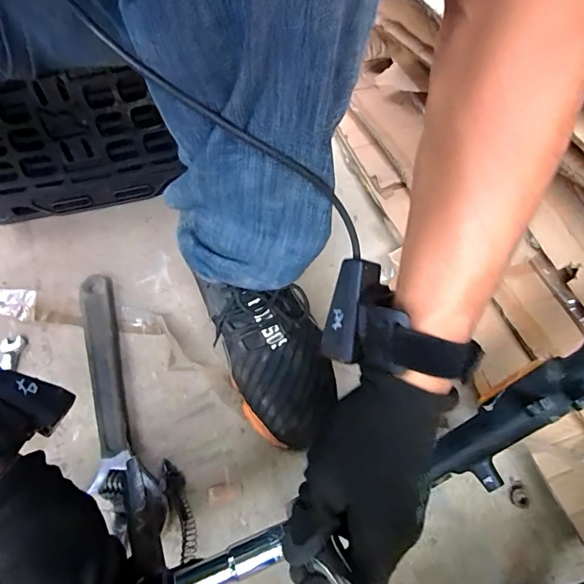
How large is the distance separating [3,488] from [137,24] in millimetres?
253

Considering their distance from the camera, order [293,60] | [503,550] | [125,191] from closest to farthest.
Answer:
[293,60] → [503,550] → [125,191]

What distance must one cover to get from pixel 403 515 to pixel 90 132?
1.576 ft

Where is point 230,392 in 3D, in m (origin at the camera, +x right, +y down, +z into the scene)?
(-0.063, 0.102, 0.432)

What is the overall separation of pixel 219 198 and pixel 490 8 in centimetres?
17.4

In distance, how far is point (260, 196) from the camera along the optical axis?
0.269 meters

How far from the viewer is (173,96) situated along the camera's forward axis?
0.215 m

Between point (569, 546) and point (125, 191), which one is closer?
point (569, 546)

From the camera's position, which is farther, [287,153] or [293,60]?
[287,153]

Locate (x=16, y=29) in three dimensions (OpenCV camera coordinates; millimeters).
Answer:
(-199, -190, 306)

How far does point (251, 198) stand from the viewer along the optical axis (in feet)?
0.890

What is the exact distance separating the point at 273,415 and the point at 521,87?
0.301m

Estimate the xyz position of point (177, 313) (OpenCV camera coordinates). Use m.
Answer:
(-0.131, 0.025, 0.485)

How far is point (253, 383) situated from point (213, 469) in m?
0.096

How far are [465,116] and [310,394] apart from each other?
253 mm

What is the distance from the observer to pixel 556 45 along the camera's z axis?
0.590ft

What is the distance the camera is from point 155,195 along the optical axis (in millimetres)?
570

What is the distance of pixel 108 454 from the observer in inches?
15.65

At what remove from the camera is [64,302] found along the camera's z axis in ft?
1.598

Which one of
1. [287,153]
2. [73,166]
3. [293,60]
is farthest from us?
[73,166]

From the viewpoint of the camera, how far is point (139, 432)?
16.48 inches

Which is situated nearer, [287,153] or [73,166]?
[287,153]

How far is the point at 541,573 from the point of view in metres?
0.367
